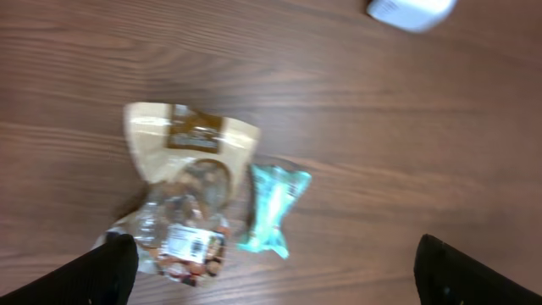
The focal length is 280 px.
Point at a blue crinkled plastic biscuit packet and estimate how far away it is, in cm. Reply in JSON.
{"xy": [281, 185], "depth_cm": 36.2}
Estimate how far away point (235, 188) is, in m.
0.378
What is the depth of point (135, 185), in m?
0.365
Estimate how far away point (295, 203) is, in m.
0.409
